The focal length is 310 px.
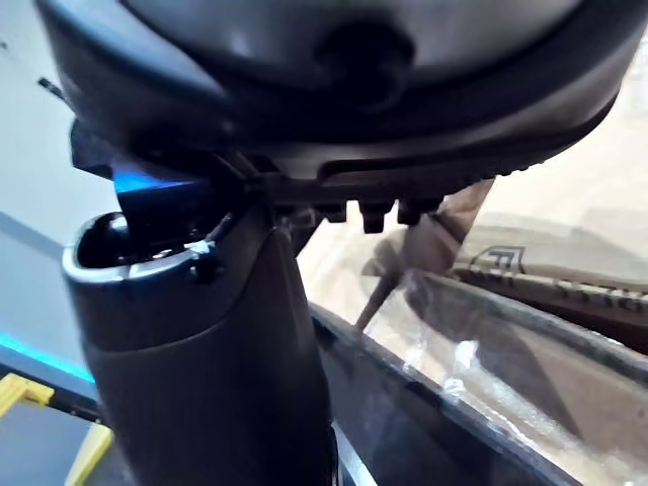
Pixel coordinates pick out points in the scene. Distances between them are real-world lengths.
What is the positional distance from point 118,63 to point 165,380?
56 millimetres

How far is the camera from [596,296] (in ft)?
0.287

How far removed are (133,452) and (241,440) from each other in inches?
0.90

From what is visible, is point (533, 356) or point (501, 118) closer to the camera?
point (501, 118)

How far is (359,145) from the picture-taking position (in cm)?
5.0

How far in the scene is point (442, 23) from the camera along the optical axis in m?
0.048

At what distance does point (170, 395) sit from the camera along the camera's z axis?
6.3 cm

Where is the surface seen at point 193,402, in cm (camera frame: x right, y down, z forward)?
(-2.8, 3.2, 6.4)

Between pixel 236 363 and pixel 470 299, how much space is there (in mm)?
82

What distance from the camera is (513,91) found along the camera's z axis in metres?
0.051

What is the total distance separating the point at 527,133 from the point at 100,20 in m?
0.072

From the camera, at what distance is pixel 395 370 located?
0.120 meters

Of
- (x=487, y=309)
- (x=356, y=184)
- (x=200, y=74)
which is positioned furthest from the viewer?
(x=487, y=309)

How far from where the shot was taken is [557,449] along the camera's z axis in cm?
7.9

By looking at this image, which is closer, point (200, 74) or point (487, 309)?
point (200, 74)

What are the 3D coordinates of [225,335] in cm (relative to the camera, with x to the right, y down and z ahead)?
(-2.0, 1.6, 5.8)

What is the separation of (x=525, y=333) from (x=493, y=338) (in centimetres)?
1.1

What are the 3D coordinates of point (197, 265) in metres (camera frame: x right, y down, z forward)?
(-0.021, 0.003, 0.050)

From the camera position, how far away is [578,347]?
0.074m

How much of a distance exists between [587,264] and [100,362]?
12.7 centimetres

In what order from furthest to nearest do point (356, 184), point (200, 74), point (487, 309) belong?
point (487, 309)
point (356, 184)
point (200, 74)

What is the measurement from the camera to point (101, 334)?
5.3cm

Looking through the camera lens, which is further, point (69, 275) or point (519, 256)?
point (519, 256)
